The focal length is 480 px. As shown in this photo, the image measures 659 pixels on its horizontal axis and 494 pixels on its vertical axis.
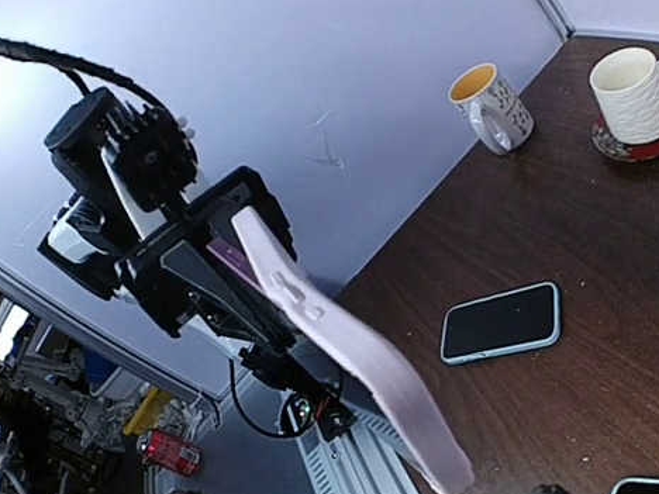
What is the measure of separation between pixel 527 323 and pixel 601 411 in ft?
0.452

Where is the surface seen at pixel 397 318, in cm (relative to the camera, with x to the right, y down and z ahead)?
(9.6, 10.2, 66.8)

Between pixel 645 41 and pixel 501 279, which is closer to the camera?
pixel 501 279

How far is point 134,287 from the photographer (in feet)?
0.812

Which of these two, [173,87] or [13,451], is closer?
[173,87]

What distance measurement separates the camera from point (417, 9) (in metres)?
0.728

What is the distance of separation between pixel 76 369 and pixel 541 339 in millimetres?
1276

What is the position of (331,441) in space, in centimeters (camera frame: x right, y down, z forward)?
(0.1, 26.2, 61.0)

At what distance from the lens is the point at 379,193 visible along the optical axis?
83.6cm

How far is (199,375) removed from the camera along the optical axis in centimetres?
86.7

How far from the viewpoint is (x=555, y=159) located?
614 millimetres

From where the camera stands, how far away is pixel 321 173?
79.5 centimetres

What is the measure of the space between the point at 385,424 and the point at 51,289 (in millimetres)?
591

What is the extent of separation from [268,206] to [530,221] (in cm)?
41.9

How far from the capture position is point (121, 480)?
2.810 metres

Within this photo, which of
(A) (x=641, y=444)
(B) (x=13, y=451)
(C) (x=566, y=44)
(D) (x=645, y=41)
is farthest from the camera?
(B) (x=13, y=451)

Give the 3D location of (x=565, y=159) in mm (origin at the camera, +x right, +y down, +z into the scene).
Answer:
(324, -123, 598)

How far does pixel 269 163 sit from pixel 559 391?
0.548 metres

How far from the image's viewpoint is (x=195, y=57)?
667 millimetres

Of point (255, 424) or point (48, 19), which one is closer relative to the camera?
point (48, 19)

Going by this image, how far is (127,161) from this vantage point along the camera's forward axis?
200 millimetres

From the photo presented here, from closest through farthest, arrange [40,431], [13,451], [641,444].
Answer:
[641,444] → [13,451] → [40,431]

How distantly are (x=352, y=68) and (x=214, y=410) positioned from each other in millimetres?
672
